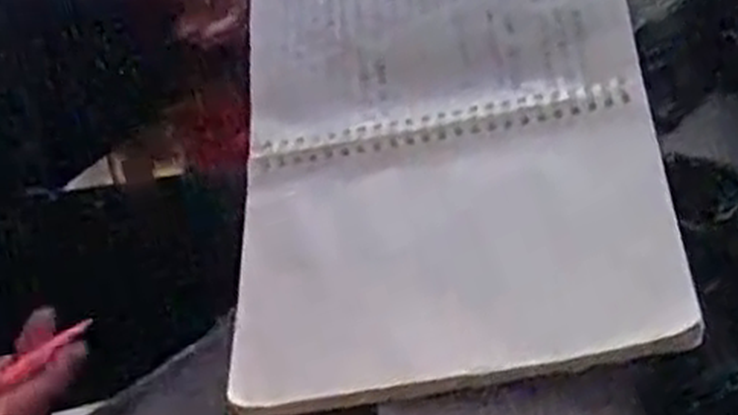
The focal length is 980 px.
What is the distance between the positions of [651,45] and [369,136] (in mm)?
161

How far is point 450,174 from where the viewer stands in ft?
1.599

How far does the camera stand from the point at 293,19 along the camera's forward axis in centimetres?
55.1

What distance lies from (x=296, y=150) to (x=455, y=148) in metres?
0.083

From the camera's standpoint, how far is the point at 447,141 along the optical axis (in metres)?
0.497

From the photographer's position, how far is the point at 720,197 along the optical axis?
1.470ft

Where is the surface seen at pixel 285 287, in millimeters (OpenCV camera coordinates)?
(-39, 38, 473)

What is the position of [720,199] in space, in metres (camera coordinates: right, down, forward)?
(0.163, -0.004, 0.447)

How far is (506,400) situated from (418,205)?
0.113 m

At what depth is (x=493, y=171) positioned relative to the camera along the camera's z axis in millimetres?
478

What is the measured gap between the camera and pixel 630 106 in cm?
46.9

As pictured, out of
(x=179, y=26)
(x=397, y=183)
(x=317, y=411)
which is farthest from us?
(x=179, y=26)

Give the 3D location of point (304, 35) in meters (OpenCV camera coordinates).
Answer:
(-0.036, -0.095, 0.546)

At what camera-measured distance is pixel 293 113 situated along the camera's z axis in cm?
52.7

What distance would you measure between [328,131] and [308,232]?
0.057 metres

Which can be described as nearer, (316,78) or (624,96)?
(624,96)

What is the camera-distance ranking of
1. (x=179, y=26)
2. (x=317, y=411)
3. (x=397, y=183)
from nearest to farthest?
(x=317, y=411)
(x=397, y=183)
(x=179, y=26)

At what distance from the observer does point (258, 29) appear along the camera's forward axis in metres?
0.555

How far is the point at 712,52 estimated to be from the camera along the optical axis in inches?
20.05

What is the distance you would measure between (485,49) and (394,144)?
0.070 meters

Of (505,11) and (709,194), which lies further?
(505,11)

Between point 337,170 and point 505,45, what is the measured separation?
10.8 cm

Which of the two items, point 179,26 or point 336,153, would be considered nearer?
point 336,153
